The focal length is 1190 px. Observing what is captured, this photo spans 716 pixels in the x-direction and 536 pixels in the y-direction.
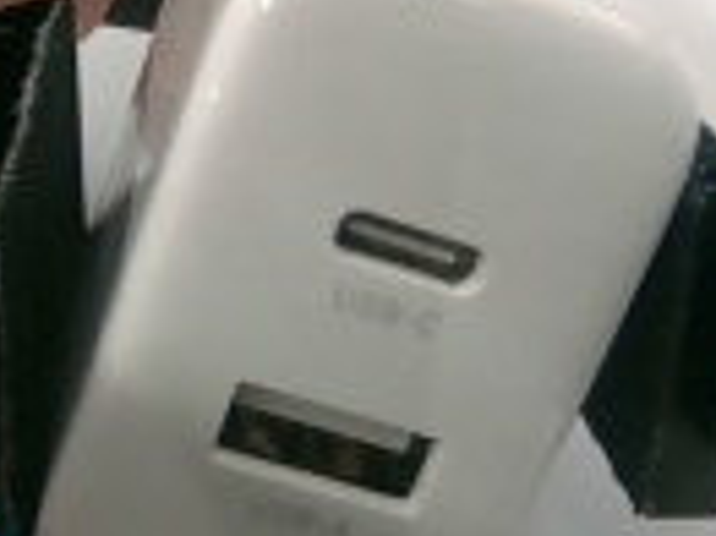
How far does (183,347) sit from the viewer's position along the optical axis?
0.08 meters

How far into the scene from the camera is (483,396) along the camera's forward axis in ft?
0.27

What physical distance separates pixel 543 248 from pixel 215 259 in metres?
0.02

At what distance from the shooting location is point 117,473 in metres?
0.08

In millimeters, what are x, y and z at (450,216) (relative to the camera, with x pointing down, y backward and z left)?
(-3, -77, -6)

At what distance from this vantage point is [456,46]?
0.07 m

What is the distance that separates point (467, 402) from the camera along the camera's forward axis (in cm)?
8.2

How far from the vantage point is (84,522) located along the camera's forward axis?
85mm

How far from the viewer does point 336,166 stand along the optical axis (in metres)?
0.07

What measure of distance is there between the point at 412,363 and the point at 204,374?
0.01m

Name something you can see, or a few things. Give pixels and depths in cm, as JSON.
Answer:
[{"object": "white USB charger", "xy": [412, 183], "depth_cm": 7.6}]

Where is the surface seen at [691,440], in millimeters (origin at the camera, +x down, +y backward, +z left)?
(12, -92, -24)

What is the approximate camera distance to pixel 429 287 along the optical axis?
7.9 centimetres
